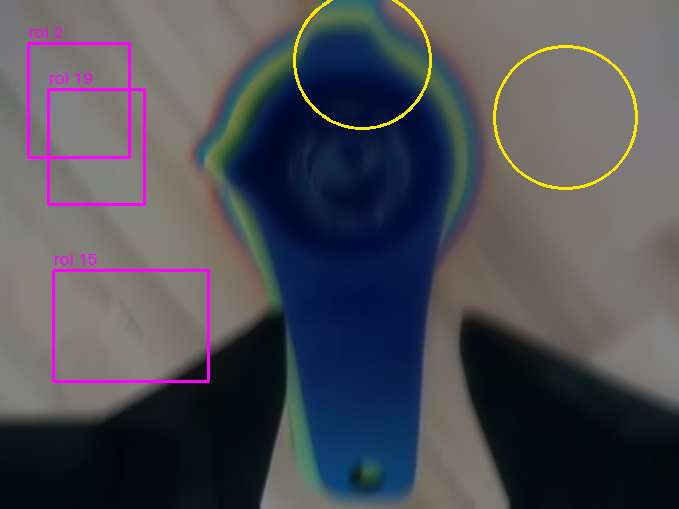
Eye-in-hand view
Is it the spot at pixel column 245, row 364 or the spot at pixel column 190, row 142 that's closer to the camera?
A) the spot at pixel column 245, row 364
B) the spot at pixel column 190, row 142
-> A
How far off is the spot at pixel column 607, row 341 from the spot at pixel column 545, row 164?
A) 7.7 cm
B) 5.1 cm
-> A
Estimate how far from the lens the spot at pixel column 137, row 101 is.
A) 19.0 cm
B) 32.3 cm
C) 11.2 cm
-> A
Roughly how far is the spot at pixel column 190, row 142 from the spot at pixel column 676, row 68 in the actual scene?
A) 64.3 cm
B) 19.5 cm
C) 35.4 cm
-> B
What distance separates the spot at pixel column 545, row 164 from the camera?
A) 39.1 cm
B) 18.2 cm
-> B
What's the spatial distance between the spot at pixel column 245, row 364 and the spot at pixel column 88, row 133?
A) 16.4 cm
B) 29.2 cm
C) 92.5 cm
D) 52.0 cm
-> A
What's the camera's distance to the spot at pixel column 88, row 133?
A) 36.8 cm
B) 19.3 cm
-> B
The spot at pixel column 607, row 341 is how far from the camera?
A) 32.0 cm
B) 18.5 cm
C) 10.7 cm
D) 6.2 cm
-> B
